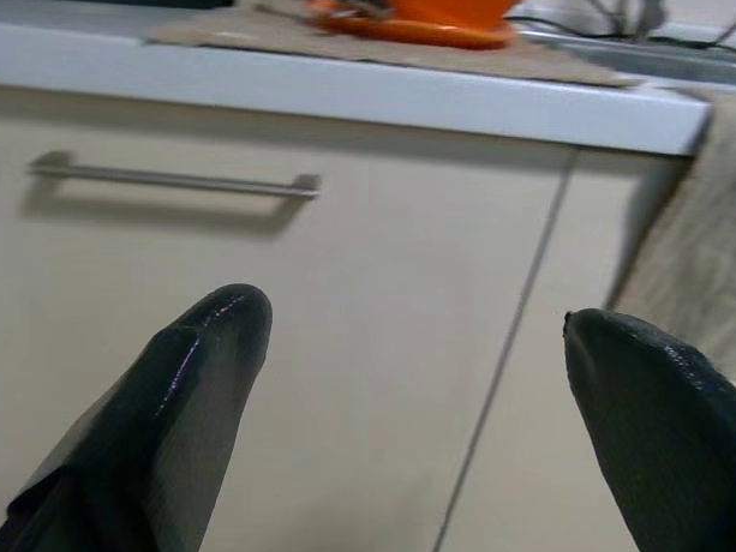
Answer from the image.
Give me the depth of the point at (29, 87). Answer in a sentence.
The point at (29, 87) sits 31.5 cm from the camera.
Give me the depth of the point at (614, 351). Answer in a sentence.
The point at (614, 351) sits 8.6 cm from the camera.
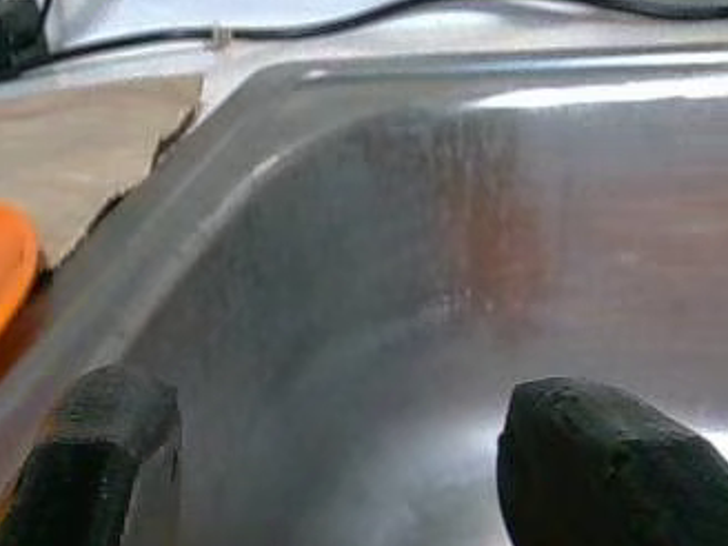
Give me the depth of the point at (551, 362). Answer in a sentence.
The point at (551, 362) sits 40.0 cm from the camera.
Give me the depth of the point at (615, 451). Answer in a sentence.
The point at (615, 451) sits 7.9 cm from the camera.
